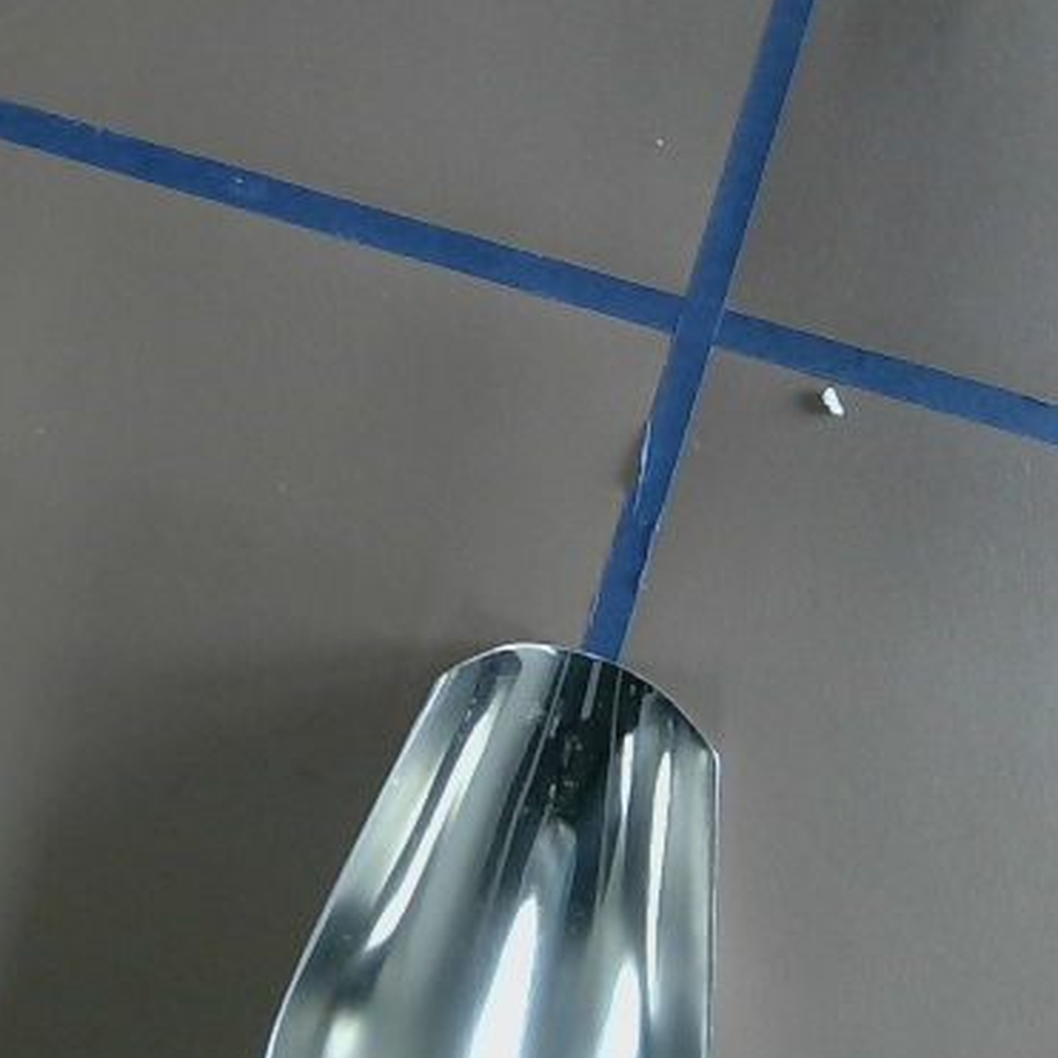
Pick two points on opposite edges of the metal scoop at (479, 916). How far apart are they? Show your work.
Actual size ~ 9.3 cm
Edge pixels: (323, 912), (711, 924)
Apparent size = sqrt((711 - 323)**2 + (924 - 912)**2) = 388 px
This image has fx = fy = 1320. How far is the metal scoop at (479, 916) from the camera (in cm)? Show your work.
Depth = focal length * actual size / apparent size = 1320 * 9.3 / 388 = 31.6 cm
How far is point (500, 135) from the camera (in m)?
0.338
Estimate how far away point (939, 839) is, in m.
0.331
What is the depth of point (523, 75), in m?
0.338
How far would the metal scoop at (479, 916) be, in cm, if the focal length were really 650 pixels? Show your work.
Depth = focal length * actual size / apparent size = 650 * 9.3 / 388 = 15.6 cm
